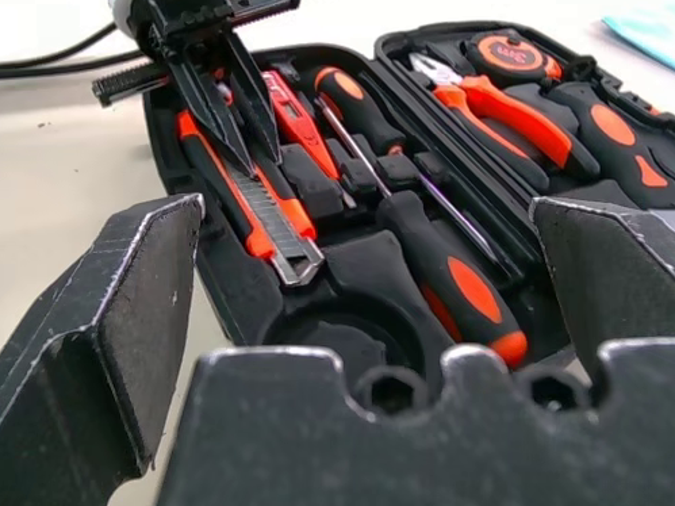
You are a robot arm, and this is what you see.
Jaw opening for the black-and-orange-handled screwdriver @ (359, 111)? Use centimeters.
It measures about 2.2 cm.
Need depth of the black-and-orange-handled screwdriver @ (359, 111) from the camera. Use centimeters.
Around 30.0 cm.
